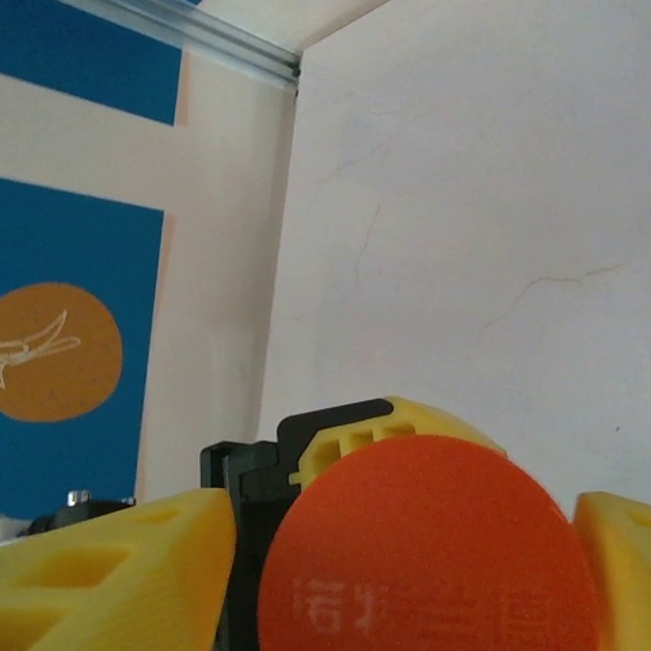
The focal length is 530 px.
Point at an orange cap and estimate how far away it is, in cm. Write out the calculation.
Position in the image: (426, 543)
Endpoints: (273, 543), (579, 543)
Size in pixels = 579 - 273 = 306 px
Physical size ~ 4.2 cm
Distance from the camera = focal length * physical size / size in pixels = 530 * 4.2 / 306 = 7.3 cm
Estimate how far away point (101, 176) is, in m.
0.63
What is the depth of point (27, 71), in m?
0.58
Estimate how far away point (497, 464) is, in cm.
7.4
